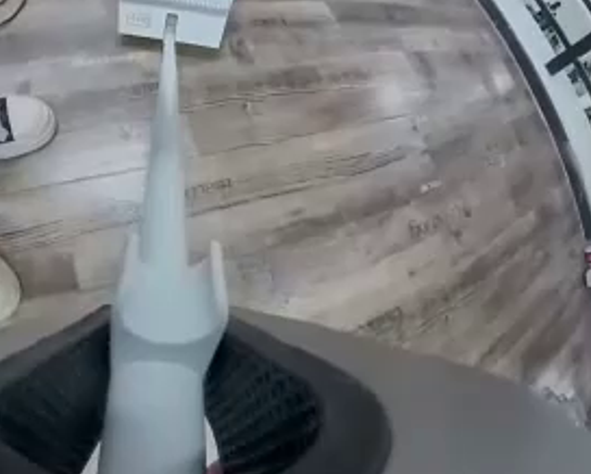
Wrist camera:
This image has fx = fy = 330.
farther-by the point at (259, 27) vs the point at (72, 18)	8.7 inches
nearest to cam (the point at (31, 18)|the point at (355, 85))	The point at (31, 18)
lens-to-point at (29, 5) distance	17.4 inches
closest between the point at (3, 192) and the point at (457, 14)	The point at (3, 192)
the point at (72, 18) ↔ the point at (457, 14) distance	55.2 inches
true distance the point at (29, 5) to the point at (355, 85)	33.2 inches
